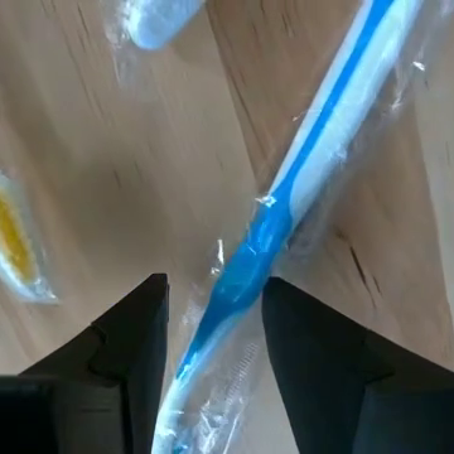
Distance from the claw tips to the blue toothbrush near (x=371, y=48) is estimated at 73 millimetres.
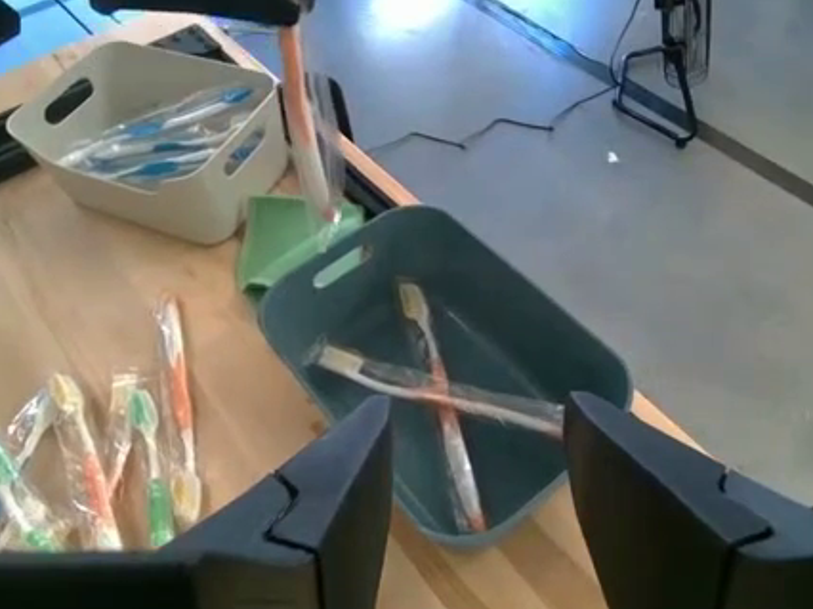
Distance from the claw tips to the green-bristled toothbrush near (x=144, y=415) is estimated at 366 millimetres.
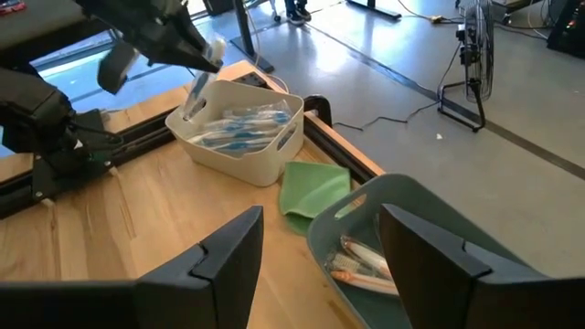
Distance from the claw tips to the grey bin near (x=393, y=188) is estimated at 256 millimetres.
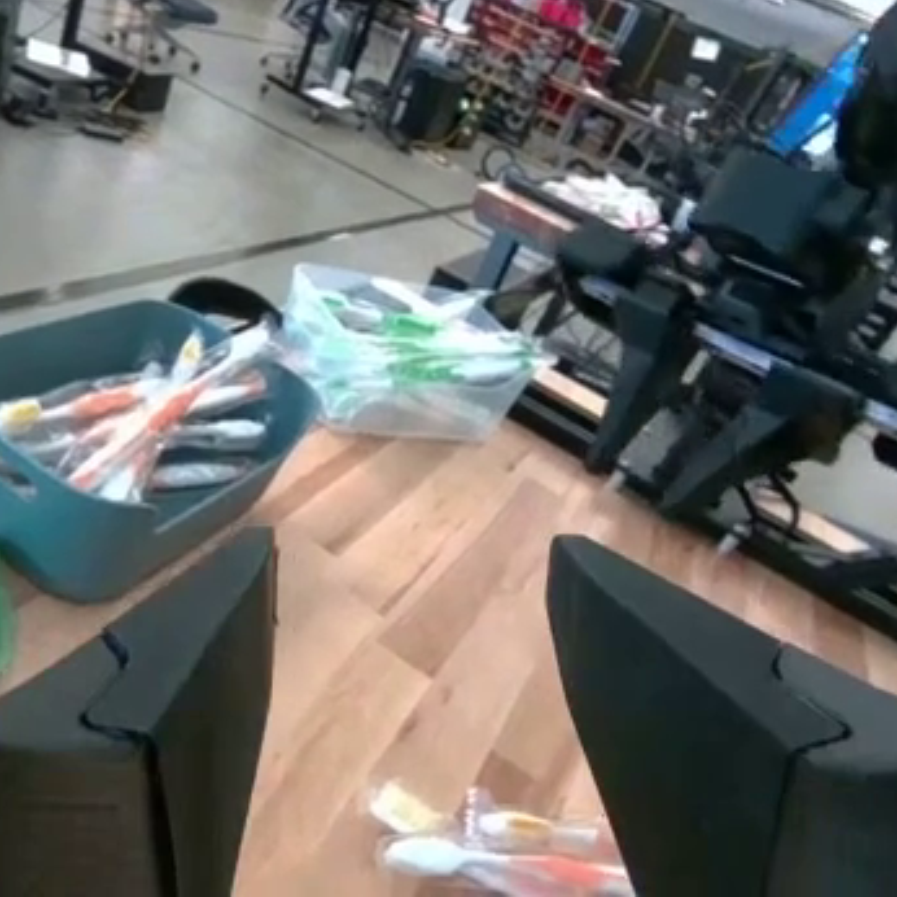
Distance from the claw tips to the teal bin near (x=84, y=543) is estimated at 313 millimetres.
